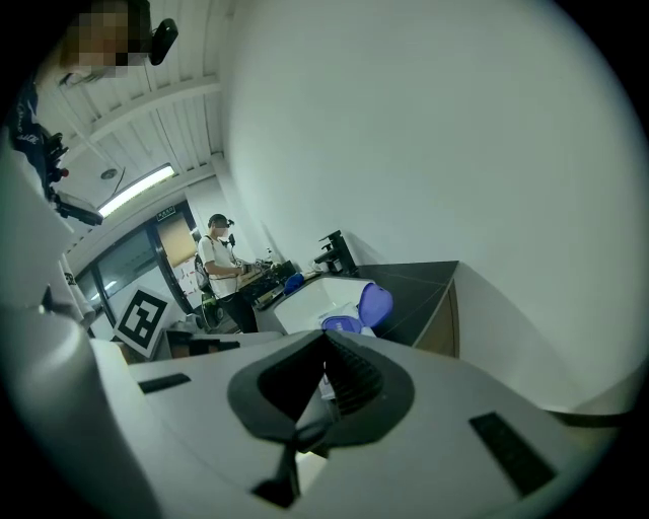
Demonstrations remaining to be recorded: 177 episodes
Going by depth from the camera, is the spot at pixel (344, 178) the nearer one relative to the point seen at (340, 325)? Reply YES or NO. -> NO
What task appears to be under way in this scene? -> Handling items near a basin
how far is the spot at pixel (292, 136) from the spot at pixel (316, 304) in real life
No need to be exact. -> About 31 inches
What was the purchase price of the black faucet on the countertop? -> The price of the faucet cannot be determined from the photo.
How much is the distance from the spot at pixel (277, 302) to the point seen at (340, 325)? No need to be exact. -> About 20 inches
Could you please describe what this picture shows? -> A fisheye view from a gripper shows a white-walled room with a dark countertop, a white basin holding blue-purple items, a black-and-white square marker, and a person in a white shirt standing in the background.
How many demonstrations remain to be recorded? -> There are 177 episodes remaining to be recorded.
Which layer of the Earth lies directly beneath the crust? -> The mantle
